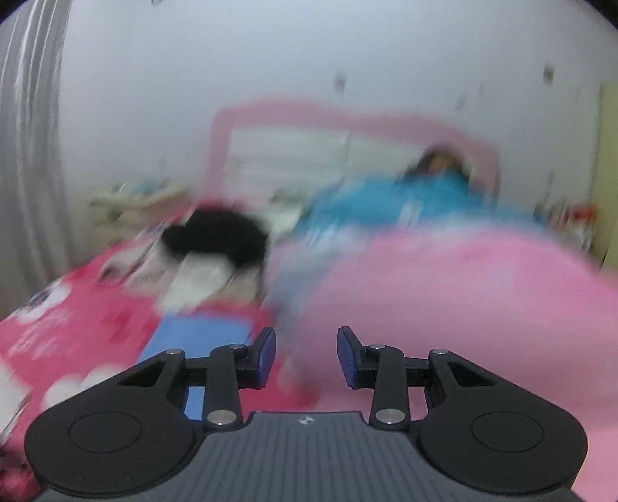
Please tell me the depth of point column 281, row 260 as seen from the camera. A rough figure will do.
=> 553 millimetres
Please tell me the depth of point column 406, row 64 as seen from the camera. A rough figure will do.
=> 1120 millimetres
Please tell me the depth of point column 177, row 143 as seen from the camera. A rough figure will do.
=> 1523 millimetres
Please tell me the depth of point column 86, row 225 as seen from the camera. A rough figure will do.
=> 1450 millimetres
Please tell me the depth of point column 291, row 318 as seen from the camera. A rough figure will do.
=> 428 millimetres
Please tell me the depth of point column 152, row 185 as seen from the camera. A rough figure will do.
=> 1462 millimetres
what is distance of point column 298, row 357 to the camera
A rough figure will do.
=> 424 millimetres
